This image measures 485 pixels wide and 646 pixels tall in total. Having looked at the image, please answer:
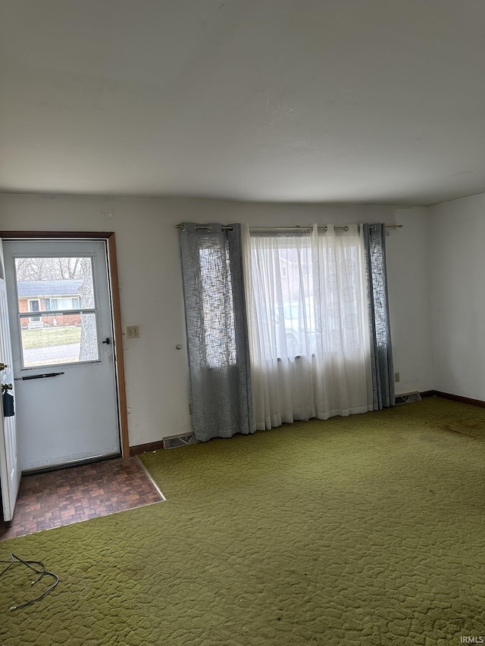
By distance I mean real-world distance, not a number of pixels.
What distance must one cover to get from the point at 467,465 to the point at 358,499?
3.58 ft

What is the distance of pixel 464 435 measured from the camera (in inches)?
167

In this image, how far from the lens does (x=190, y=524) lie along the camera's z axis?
9.42ft

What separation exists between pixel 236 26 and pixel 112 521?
2.90m

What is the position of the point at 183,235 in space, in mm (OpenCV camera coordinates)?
(-575, -849, 4285)

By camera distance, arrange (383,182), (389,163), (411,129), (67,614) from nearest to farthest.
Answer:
(67,614)
(411,129)
(389,163)
(383,182)

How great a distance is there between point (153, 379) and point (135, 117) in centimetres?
259

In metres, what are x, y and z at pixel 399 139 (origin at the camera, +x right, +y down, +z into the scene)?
(1.01, -1.18, 2.85)

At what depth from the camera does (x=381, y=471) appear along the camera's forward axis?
351cm

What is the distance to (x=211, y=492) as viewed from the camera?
3.32m

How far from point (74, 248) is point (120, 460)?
2012mm

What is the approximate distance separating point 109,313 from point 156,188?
1.24 meters

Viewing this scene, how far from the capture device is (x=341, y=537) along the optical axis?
2.62m

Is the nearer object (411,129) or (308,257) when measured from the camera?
(411,129)

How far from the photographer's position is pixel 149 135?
2.50 m

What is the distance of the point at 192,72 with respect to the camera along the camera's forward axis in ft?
5.96

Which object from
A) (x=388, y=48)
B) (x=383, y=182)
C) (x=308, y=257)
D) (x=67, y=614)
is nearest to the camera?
(x=388, y=48)

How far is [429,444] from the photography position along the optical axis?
4012mm

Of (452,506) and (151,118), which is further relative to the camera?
(452,506)

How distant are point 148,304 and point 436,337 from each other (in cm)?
365

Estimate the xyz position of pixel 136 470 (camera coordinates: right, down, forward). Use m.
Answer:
(-0.93, 1.28, 3.86)

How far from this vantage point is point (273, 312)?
15.4 ft

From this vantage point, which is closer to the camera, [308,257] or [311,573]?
[311,573]
